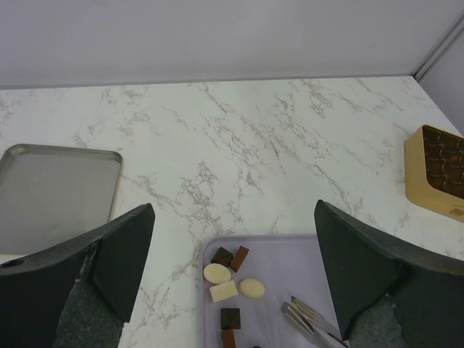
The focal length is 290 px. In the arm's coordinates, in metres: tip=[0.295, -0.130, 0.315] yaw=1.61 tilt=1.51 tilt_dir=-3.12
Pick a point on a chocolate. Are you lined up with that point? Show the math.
Chocolate: pixel (229, 315)
Going straight down, the gripper lands at: (198, 314)
Offset right in the image ≈ 0.041 m
Offset up in the image ≈ -0.003 m
Image right, in the arm's axes = (cos(yaw), sin(yaw)) = (cos(1.61), sin(1.61)) = (-0.039, 0.999)
Image up, in the arm's axes = (-sin(yaw), cos(yaw)) = (-0.999, -0.039)
Move = offset right × image right + offset up × image up = 0.041 × (-0.039, 0.999) + (-0.003) × (-0.999, -0.039) = (0.001, 0.041) m
Goal = tip + move = (0.295, -0.130) + (0.001, 0.041) = (0.296, -0.089) m
Distance to move = √(0.001² + 0.041²) = 0.041 m
Lined up (within 0.02 m)? 0.041 ≥ 0.02, so no
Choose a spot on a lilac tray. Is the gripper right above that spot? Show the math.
Lilac tray: pixel (286, 262)
Going straight down, the gripper lands at: (198, 314)
Offset right in the image ≈ 0.132 m
Offset up in the image ≈ 0.077 m
Image right, in the arm's axes = (cos(yaw), sin(yaw)) = (cos(1.61), sin(1.61)) = (-0.039, 0.999)
Image up, in the arm's axes = (-sin(yaw), cos(yaw)) = (-0.999, -0.039)
Move = offset right × image right + offset up × image up = 0.132 × (-0.039, 0.999) + 0.077 × (-0.999, -0.039) = (-0.082, 0.129) m
Goal = tip + move = (0.295, -0.130) + (-0.082, 0.129) = (0.213, -0.001) m
Distance to move = √((-0.082)² + 0.129²) = 0.153 m
Lined up (within 0.02 m)? 0.153 ≥ 0.02, so no
